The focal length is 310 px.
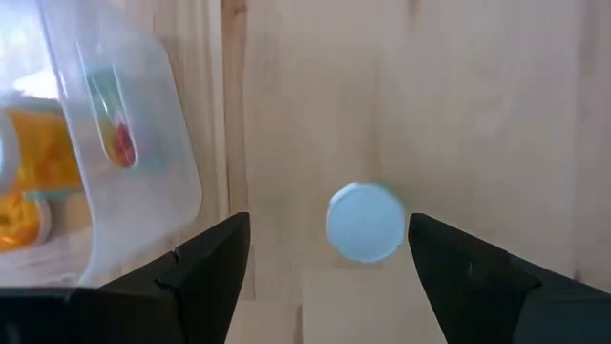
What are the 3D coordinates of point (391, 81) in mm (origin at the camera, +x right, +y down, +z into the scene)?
(44, -48, 160)

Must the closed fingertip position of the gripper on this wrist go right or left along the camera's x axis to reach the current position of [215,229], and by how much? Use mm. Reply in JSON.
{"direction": "left", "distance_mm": 37}

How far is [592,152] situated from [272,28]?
171mm

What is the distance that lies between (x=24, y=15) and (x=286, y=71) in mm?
191

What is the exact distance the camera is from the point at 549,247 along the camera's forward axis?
14.8cm

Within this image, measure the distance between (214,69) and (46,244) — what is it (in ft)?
0.556

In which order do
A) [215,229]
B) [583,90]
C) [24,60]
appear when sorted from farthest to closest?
1. [24,60]
2. [583,90]
3. [215,229]

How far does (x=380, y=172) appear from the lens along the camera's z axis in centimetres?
16.4

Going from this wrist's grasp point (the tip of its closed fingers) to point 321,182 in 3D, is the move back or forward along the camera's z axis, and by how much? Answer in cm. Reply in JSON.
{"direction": "forward", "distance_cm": 6.1}

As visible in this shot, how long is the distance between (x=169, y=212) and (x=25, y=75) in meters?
0.144

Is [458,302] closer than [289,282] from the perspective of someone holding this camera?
Yes

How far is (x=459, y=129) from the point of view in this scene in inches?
6.08

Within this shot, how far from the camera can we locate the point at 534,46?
14.6cm

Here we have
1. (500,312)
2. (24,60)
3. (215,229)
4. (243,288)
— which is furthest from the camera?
(24,60)

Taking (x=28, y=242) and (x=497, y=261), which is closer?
(x=497, y=261)

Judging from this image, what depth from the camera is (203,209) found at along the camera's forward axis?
0.613ft

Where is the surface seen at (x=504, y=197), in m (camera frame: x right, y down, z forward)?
(0.097, 0.011, 0.152)

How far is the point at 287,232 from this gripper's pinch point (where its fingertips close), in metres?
0.071

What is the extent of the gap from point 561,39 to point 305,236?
0.520ft

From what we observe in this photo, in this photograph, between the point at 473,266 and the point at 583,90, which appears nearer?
the point at 473,266

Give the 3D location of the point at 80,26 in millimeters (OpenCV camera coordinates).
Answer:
(-123, -80, 165)

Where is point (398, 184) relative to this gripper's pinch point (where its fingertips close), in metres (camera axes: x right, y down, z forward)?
(0.038, -0.014, 0.053)

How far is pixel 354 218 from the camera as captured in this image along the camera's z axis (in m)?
0.105

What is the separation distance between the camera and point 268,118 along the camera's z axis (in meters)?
0.175

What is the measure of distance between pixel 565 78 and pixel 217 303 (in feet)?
0.579

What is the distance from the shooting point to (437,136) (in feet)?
0.515

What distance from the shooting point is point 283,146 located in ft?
0.572
